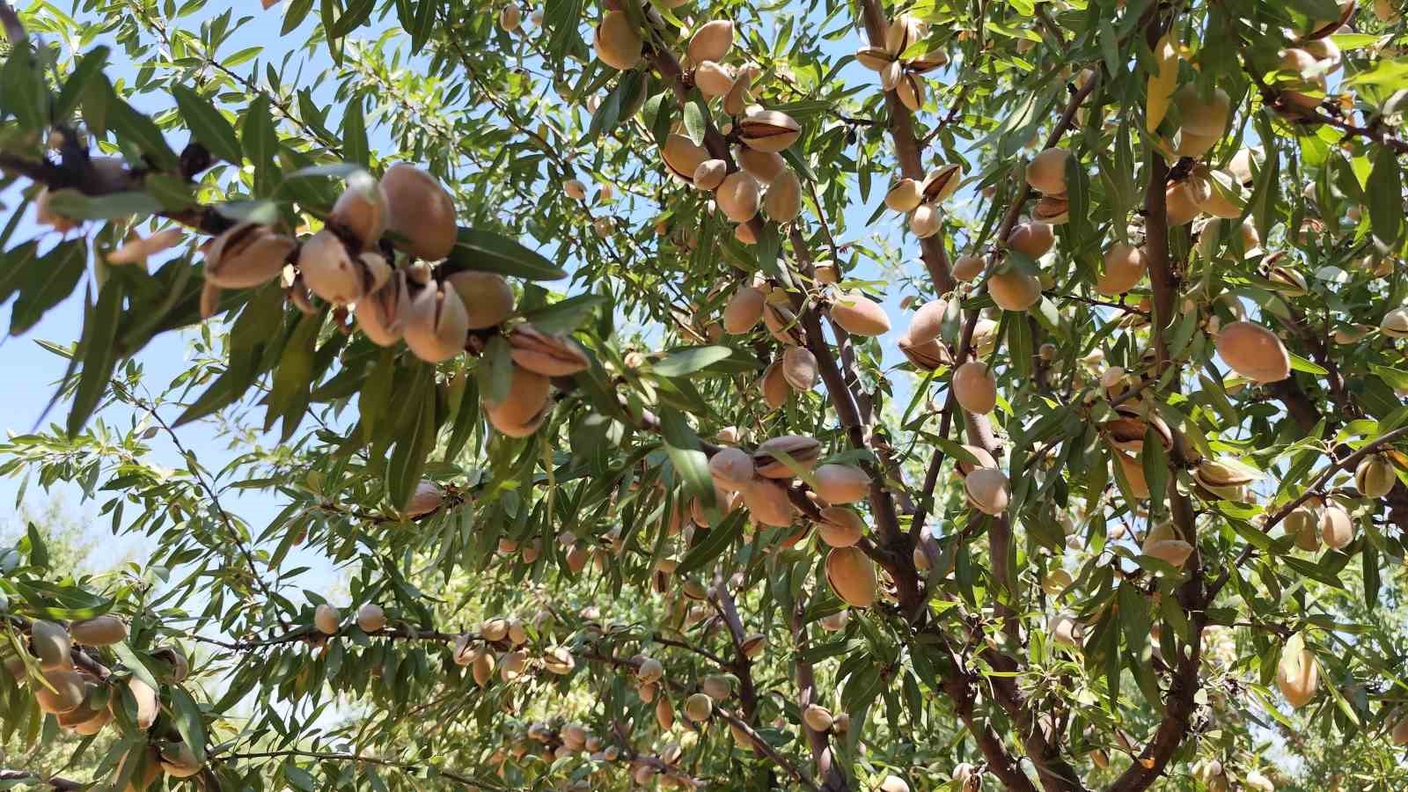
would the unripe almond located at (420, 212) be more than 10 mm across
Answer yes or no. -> yes
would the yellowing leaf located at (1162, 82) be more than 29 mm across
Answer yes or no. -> no
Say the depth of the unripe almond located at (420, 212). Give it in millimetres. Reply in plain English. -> The scene depth at the unripe almond located at (420, 212) is 518 mm.
